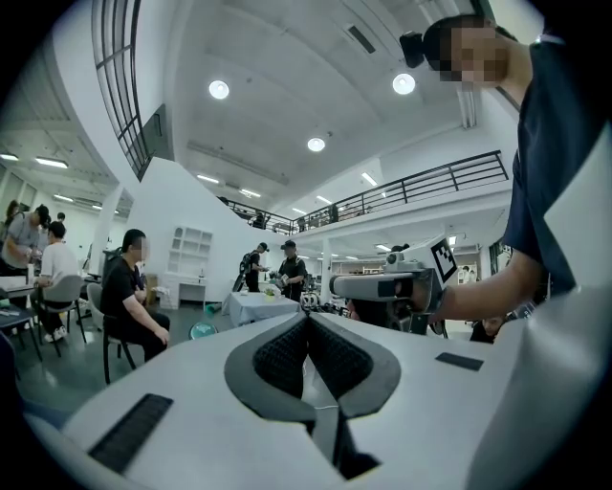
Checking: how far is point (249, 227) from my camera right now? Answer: 508.3 cm
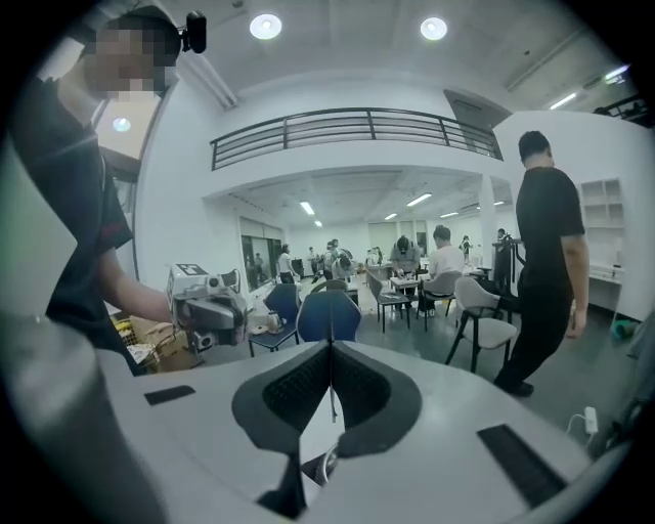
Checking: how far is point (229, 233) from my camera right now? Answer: 358.9 cm
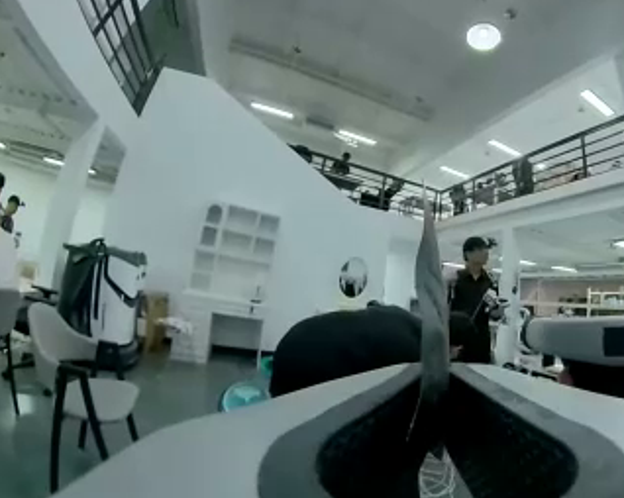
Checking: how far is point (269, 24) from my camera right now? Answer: 661.5 cm
